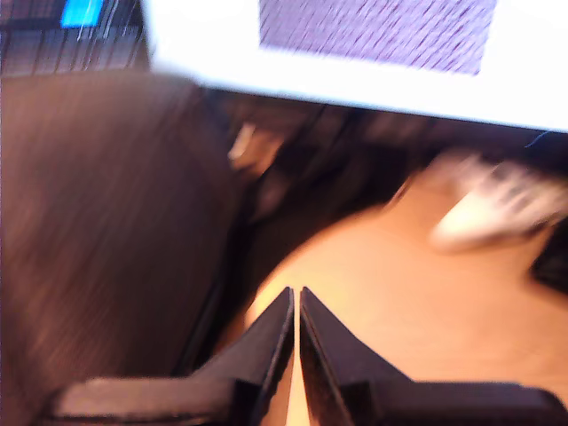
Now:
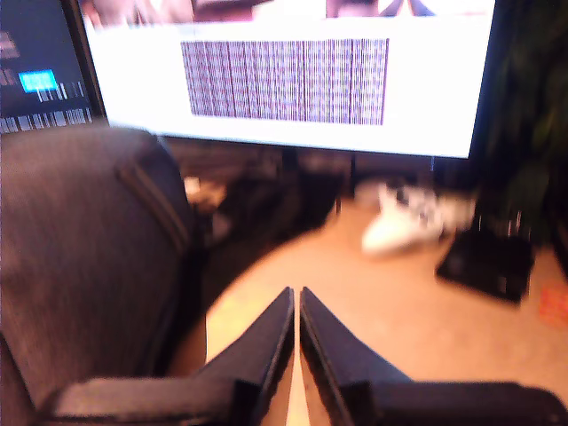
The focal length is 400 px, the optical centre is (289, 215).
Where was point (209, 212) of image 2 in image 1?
[257, 179]
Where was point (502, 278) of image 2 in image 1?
out of view
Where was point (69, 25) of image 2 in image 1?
out of view
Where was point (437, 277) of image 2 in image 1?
[525, 278]
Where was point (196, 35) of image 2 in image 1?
out of view
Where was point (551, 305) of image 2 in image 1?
out of view
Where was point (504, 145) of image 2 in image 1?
out of view
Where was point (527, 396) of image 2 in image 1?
on the gripper
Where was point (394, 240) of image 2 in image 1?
[476, 230]
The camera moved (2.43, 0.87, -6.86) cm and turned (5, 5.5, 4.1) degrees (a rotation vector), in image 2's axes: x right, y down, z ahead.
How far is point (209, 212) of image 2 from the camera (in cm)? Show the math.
Match in image 1: (257, 179)
Lens distortion: small
Without the rotation = (257, 179) rotated by (-5, -5.5, -4.1) degrees = (217, 218)
Shift in x = 217 - 209 = 8 px, too small to triangulate
Depth by eye ~ 59.9 cm
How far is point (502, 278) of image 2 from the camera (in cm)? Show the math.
Match in image 1: out of view, so can't triangulate
Depth by eye ~ 43.6 cm
